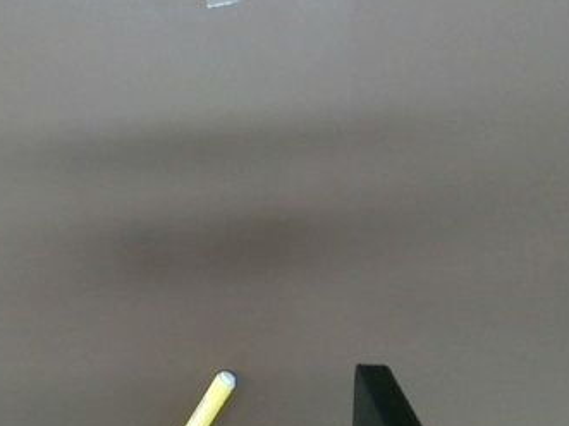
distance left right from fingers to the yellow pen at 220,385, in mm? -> right: 25 millimeters
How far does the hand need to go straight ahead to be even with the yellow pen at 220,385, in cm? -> 33.3 centimeters
